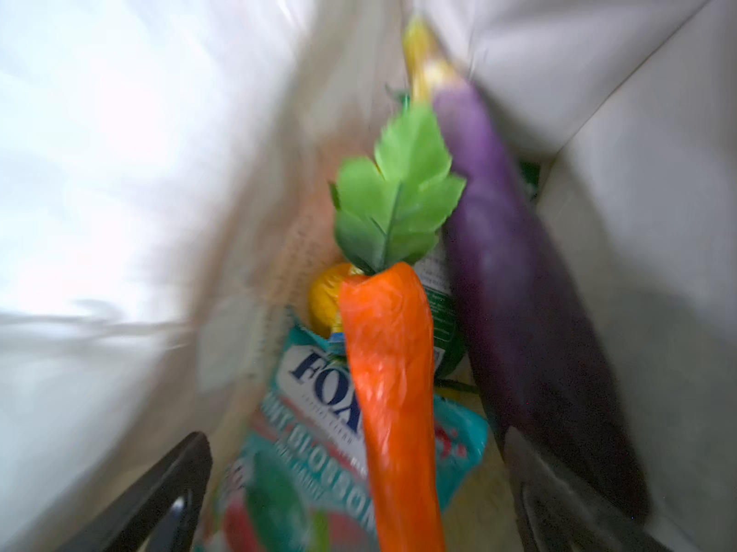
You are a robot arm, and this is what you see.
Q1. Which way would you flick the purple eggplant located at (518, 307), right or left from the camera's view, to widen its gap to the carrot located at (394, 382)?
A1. right

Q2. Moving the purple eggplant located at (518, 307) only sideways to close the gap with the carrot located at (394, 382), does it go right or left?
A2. left

